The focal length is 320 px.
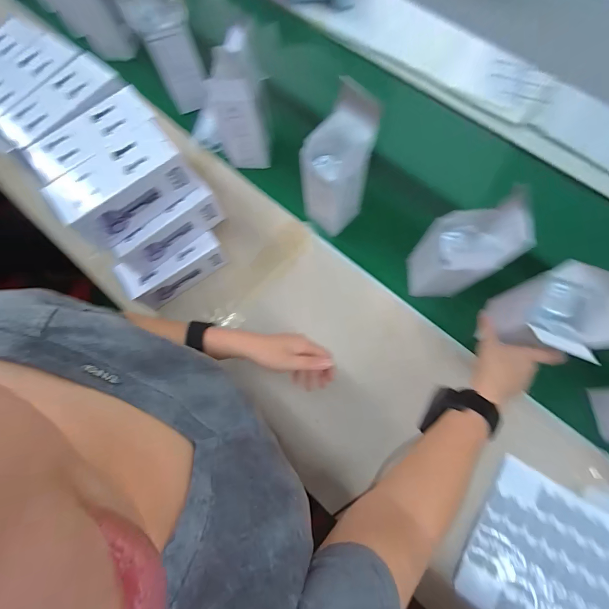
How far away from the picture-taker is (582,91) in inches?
22.95

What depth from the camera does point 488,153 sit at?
2.415ft

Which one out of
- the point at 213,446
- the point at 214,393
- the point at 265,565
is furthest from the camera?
the point at 214,393

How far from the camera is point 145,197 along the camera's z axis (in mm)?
429

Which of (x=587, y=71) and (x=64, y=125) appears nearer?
(x=64, y=125)

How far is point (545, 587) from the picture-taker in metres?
0.426

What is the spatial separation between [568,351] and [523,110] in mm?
543

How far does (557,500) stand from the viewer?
0.465 metres

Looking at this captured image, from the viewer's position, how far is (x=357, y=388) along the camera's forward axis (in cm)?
52.7

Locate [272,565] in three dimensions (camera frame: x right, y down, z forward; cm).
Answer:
(-1.9, 15.7, 19.2)

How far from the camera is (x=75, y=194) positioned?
40.1cm

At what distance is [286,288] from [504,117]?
1.929 ft

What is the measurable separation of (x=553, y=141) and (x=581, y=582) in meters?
0.752

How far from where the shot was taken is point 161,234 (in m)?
0.475

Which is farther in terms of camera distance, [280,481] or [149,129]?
[149,129]

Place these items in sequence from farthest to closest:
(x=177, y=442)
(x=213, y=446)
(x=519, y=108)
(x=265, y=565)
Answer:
(x=519, y=108)
(x=213, y=446)
(x=177, y=442)
(x=265, y=565)

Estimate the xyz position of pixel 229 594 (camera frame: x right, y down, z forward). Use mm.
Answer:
(-39, 150, 166)

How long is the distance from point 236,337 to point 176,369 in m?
0.145

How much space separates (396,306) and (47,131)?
22.35 inches

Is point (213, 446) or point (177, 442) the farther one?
point (213, 446)

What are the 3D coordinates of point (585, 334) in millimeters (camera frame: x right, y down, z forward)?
(323, 34, 367)

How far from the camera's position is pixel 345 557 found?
8.86 inches
